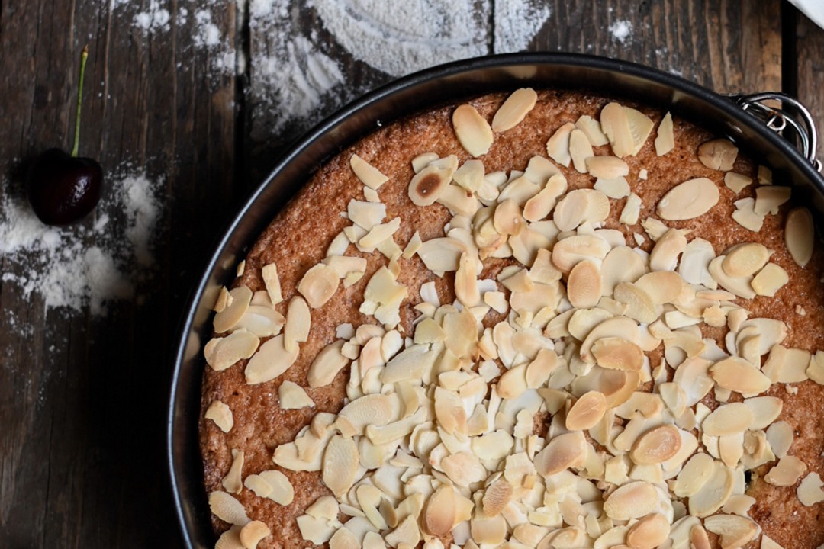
**How far away does the sliced almond near (689, 200) sit from the point where this was shot?**
45.5 cm

**Please determine how far apart point (464, 174) and the cherry stem near (79, 101) are.**
15.6 cm

**What depth does the camera see the cherry stem near (79, 101) at?**
51.6 cm

